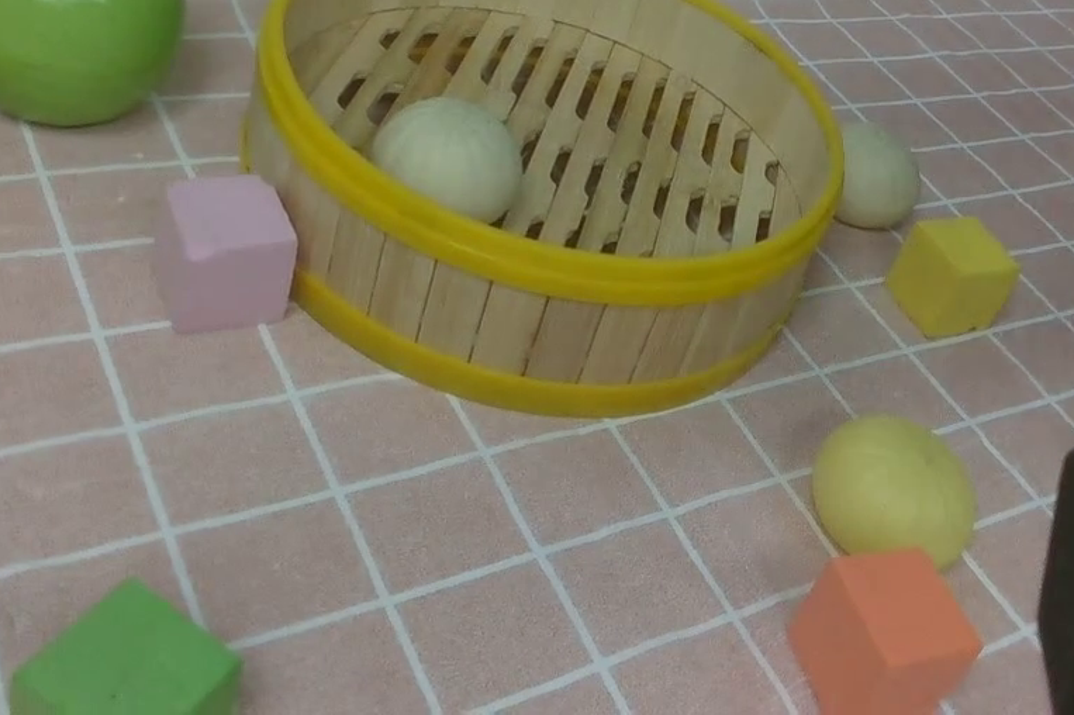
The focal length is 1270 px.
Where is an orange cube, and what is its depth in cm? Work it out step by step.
Position in the image: (887, 646)
Opposite edges: (790, 631), (974, 631)
Size in pixels = 974 - 790 = 184 px
Actual size ≈ 5.4 cm
Distance = focal length * actual size / size in pixels = 1270 * 5.4 / 184 = 37.3 cm
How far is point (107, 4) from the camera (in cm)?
43.2
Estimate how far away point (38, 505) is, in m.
0.34
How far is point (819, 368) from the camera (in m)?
0.49
